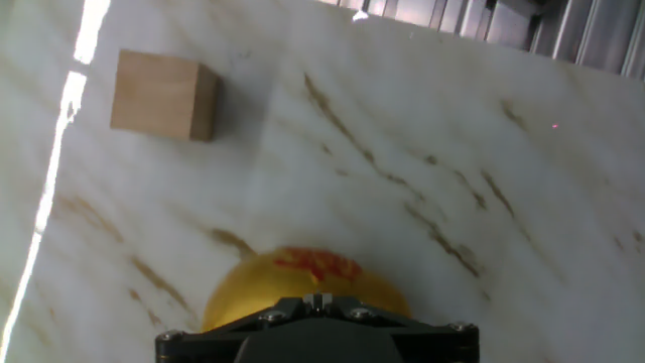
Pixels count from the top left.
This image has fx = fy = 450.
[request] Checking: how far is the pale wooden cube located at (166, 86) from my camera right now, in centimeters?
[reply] Approx. 33 centimeters
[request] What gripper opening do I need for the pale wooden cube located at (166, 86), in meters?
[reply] Approx. 0.08 meters
